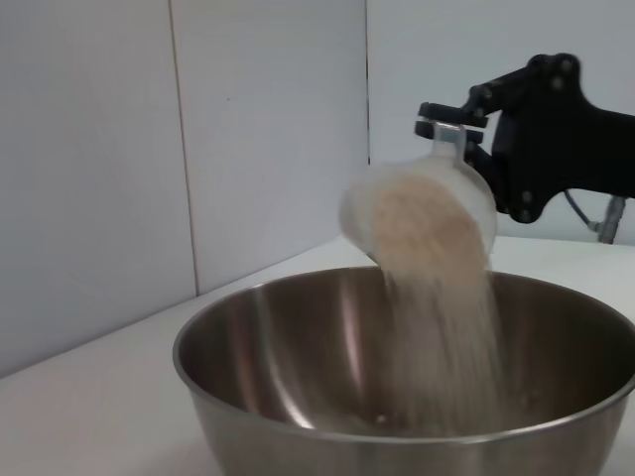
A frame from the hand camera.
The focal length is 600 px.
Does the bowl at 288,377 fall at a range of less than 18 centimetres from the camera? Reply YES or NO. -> NO.
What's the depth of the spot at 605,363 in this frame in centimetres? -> Depth: 29.1 centimetres.
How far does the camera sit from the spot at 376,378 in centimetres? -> 39.0 centimetres from the camera.
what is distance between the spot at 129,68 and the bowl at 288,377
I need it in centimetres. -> Around 34.2 centimetres.
